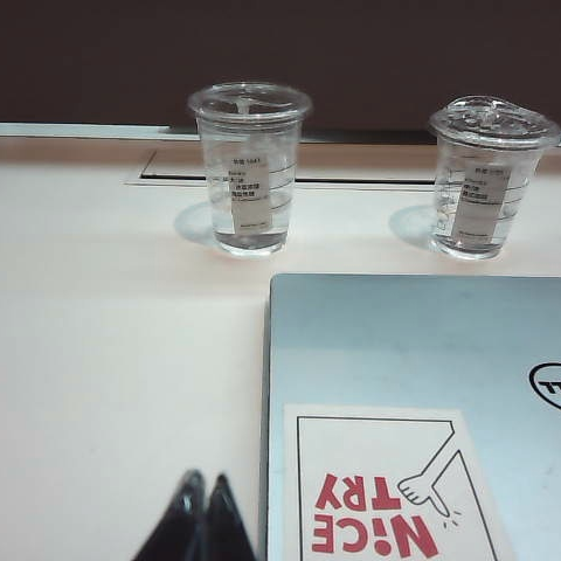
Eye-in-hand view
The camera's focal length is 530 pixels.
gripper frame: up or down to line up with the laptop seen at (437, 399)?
Shift down.

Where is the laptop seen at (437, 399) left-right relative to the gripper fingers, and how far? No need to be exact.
Close to 10 cm to the right.

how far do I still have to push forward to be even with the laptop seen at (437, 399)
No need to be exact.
15 cm ahead.

